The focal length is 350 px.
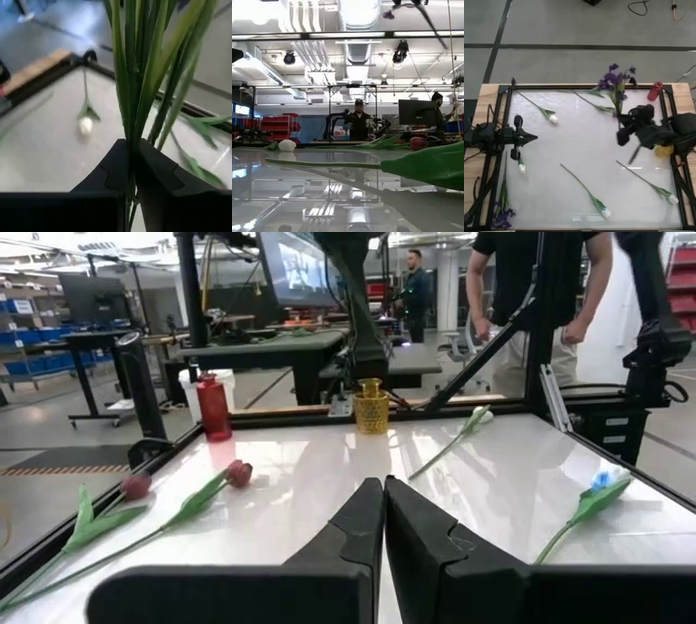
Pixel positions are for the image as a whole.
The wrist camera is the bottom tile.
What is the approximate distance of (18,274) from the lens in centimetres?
417.0

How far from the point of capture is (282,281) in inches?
39.36

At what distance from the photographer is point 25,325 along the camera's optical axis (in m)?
4.415

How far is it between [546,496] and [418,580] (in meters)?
0.448

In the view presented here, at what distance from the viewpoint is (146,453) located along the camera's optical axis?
24.74 inches

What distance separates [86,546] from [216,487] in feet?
0.520

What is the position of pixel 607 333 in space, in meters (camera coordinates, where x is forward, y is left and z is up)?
(3.208, -2.361, 0.906)

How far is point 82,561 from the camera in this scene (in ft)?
1.247

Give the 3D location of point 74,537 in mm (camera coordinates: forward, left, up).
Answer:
(402, 320, -123)

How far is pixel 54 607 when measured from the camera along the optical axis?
32.2cm

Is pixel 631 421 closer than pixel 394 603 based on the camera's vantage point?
No

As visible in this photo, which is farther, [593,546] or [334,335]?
[334,335]

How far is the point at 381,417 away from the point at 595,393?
1.744 feet

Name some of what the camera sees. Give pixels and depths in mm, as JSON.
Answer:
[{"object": "gold vase", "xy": [371, 406], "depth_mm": 586}, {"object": "red vase", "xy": [213, 406], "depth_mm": 685}]

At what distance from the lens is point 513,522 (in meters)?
0.397

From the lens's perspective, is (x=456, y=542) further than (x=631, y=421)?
No

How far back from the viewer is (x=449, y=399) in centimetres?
74.6

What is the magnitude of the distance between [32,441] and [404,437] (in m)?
4.213
